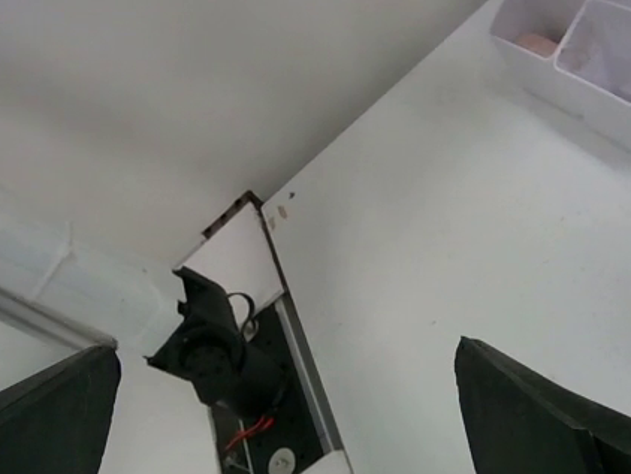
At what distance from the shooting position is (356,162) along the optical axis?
26.87 inches

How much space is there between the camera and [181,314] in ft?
1.48

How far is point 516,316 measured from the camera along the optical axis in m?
0.44

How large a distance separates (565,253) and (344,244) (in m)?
0.23

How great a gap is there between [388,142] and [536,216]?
0.23m

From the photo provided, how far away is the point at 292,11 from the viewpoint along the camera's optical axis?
685 millimetres

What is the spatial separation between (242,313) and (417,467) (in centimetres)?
29.9

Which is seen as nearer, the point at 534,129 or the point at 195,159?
the point at 534,129

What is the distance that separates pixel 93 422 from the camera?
0.13m

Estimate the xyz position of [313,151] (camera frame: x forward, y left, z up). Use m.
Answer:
(0.786, 0.003, 0.111)

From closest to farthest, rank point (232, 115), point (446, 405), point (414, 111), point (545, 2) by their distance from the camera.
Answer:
1. point (446, 405)
2. point (545, 2)
3. point (414, 111)
4. point (232, 115)

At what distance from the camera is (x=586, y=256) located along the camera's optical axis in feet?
1.40

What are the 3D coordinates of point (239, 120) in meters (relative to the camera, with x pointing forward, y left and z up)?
(0.740, 0.093, 0.143)

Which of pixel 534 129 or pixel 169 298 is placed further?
pixel 534 129

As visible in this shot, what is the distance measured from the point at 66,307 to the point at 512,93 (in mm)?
441

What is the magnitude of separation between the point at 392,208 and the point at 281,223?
16.4 centimetres

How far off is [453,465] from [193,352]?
0.21 metres

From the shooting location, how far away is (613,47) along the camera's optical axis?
0.46 m

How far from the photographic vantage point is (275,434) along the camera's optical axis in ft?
1.71

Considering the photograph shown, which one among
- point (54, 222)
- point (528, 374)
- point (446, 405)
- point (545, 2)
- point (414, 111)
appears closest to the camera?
point (528, 374)

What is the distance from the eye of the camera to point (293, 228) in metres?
0.69

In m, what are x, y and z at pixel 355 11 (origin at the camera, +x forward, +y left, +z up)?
(0.701, -0.045, 0.260)
